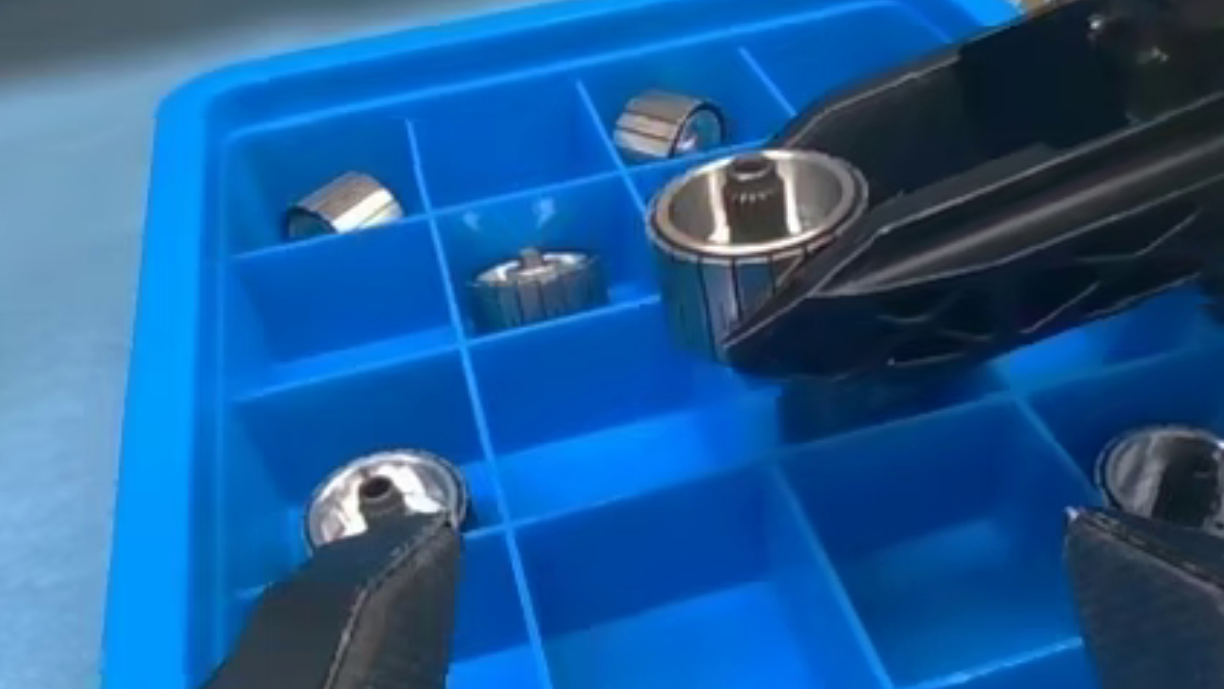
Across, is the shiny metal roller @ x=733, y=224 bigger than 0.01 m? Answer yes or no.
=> Yes
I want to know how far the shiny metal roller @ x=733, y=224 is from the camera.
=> Roughly 17 cm
